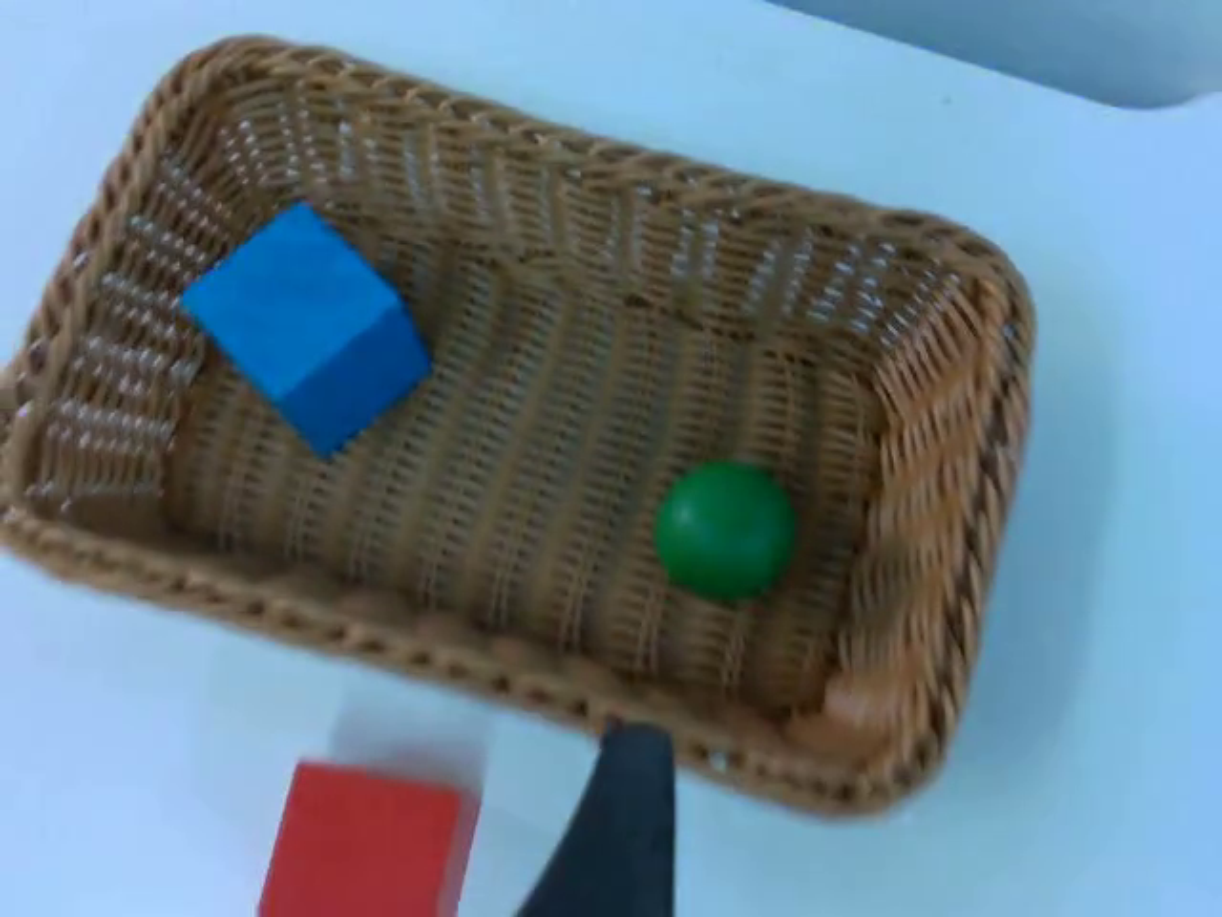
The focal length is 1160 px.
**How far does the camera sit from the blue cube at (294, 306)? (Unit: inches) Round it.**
14 inches

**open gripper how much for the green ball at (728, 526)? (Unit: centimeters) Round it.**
4 centimeters

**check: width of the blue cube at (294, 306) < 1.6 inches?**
no

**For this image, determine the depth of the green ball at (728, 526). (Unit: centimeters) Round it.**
36 centimeters

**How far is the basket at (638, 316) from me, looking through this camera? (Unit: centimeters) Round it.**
43 centimeters

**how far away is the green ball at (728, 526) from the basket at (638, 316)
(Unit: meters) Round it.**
0.10 meters

